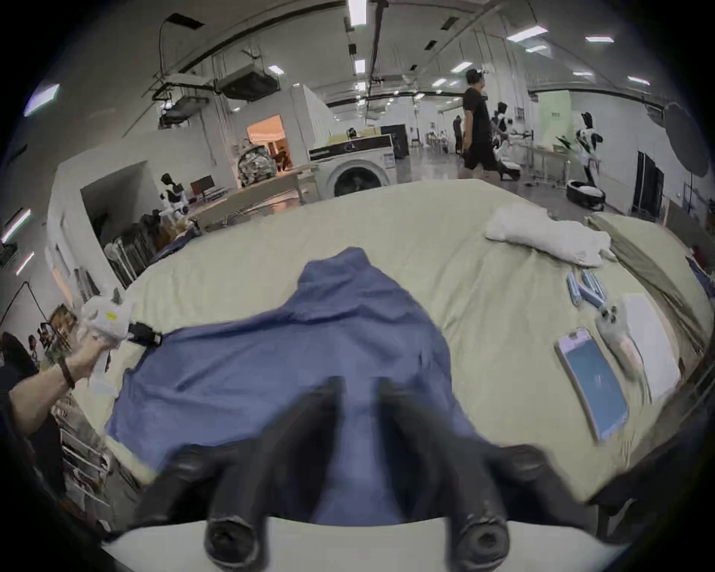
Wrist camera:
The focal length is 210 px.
Question: What depth would a depth sensor at the camera report for the surface at <226, 433>?
Answer: The range from the camera to the surface at <226, 433> is 18.8 cm.

Question: What depth would a depth sensor at the camera report for the surface at <181, 309>?
Answer: The range from the camera to the surface at <181, 309> is 43.5 cm.

Question: What depth would a depth sensor at the camera report for the surface at <319, 126>?
Answer: The range from the camera to the surface at <319, 126> is 493.3 cm.

Question: What depth would a depth sensor at the camera report for the surface at <528, 321>?
Answer: The range from the camera to the surface at <528, 321> is 23.3 cm.

Question: What depth would a depth sensor at the camera report for the surface at <204, 196>?
Answer: The range from the camera to the surface at <204, 196> is 410.5 cm.

Question: What depth would a depth sensor at the camera report for the surface at <472, 272>?
Answer: The range from the camera to the surface at <472, 272> is 33.9 cm.

